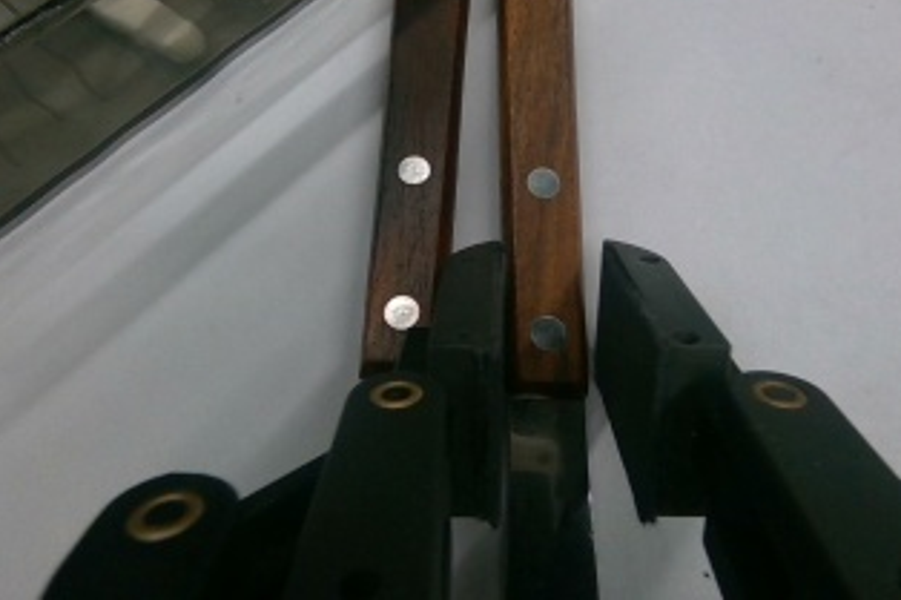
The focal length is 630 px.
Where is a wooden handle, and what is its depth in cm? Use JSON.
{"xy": [414, 216], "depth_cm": 11.1}
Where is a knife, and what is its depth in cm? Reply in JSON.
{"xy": [549, 529], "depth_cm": 8.1}
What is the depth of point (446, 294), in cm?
8.5
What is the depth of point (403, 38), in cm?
12.6
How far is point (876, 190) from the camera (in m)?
0.128
